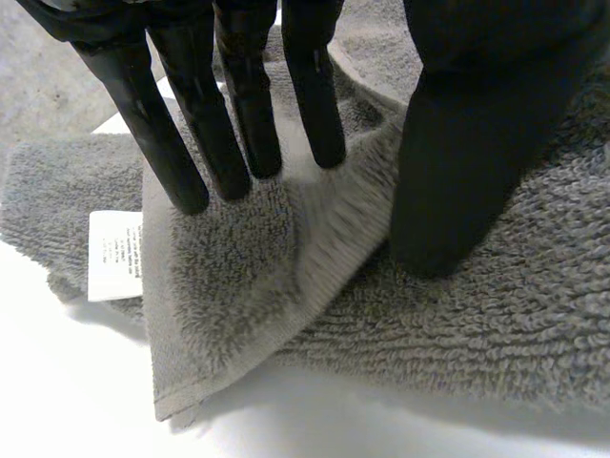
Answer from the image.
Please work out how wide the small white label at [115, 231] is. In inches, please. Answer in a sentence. From the image, the width of the small white label at [115, 231] is estimated at 0.9 inches.
